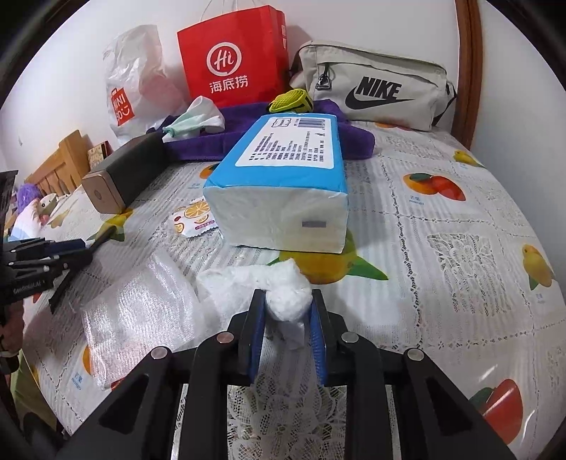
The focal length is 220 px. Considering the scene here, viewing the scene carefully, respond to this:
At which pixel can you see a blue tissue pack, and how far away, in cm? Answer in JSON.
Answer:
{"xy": [279, 191], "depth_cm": 11.9}

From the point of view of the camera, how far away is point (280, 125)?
0.602 feet

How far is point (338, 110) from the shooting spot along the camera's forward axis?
314 mm

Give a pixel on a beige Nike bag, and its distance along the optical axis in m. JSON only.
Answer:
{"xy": [375, 85], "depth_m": 0.318}

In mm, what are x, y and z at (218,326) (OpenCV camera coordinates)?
(-41, 51, 118)

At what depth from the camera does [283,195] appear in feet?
0.397

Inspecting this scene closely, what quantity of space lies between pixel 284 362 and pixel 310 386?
0.019 metres

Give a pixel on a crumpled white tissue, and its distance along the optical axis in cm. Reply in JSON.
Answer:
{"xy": [288, 301], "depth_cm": 10.2}

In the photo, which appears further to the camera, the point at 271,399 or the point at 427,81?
the point at 427,81

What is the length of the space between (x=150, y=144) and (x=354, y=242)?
0.294 meters

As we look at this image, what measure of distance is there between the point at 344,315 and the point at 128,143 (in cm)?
36.2

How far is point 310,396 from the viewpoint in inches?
3.39

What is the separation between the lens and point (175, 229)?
0.604ft

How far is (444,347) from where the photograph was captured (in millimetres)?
92

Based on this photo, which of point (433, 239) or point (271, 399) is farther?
point (433, 239)

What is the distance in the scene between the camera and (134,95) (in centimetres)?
32.1

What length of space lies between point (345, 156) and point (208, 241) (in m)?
0.192

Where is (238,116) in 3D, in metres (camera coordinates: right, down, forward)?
(-0.105, -0.265, 0.402)

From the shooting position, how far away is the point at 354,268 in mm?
141

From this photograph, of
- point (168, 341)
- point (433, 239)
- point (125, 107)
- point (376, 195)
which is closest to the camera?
point (168, 341)
